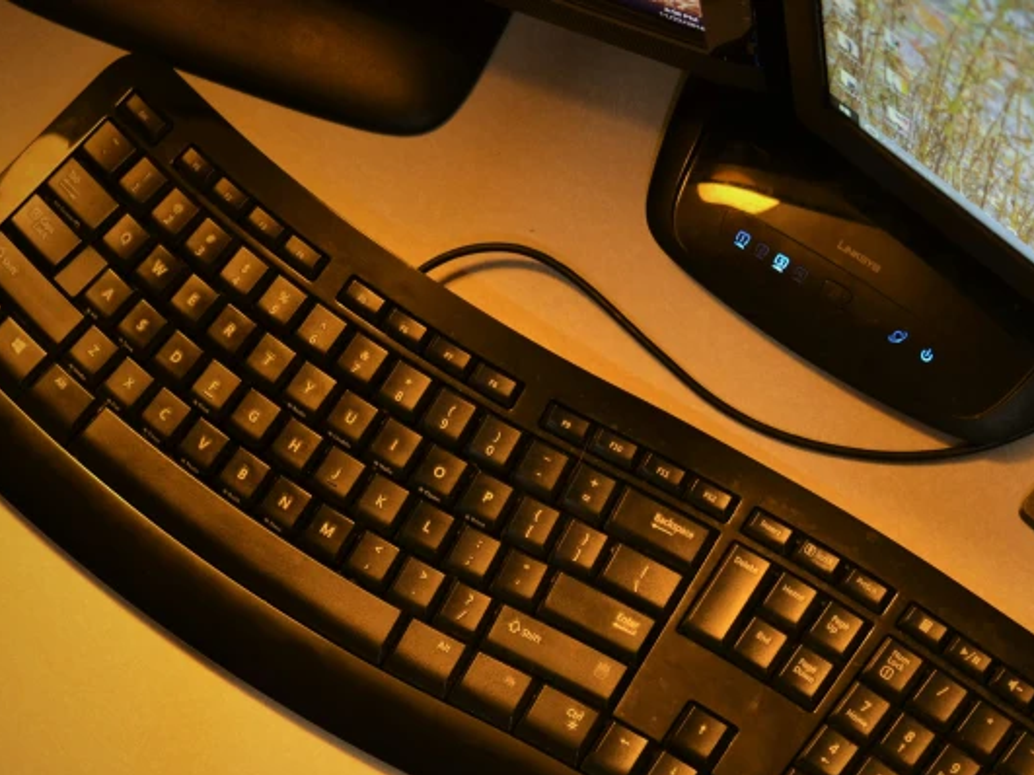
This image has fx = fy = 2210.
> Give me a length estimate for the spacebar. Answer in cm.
About 13 cm.
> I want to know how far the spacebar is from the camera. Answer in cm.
About 78 cm.
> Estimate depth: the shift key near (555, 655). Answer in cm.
About 77 cm.
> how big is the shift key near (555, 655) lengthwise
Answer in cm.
About 5 cm.
